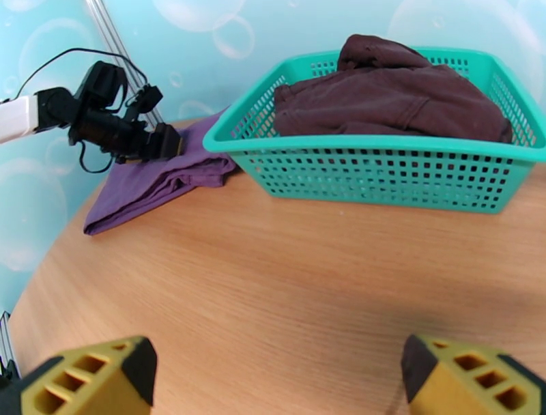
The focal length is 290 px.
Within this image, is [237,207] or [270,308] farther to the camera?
[237,207]

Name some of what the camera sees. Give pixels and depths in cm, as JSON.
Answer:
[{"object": "trousers", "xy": [153, 183], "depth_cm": 41.9}, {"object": "basket", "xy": [382, 164], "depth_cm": 22.6}]

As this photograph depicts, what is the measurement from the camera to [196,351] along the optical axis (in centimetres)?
23.8

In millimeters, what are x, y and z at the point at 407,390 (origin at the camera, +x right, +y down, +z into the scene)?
(47, 65, 82)

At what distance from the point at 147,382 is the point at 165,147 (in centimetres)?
40.4

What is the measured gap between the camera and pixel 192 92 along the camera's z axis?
643 millimetres

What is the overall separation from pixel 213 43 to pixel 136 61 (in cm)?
29.7

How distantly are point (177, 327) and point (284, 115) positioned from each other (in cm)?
24.8

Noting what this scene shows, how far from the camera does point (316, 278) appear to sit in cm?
25.6

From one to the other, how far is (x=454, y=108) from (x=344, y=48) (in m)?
0.20

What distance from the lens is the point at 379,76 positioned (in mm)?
265

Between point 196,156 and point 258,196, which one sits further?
point 196,156

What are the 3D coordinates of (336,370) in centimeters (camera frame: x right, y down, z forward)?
(4.3, 11.9, 19.2)

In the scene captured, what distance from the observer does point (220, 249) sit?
32.0 centimetres

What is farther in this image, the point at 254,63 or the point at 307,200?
the point at 254,63

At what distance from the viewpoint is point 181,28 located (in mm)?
500

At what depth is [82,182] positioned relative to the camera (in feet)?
2.05

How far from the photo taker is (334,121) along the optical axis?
0.24 m
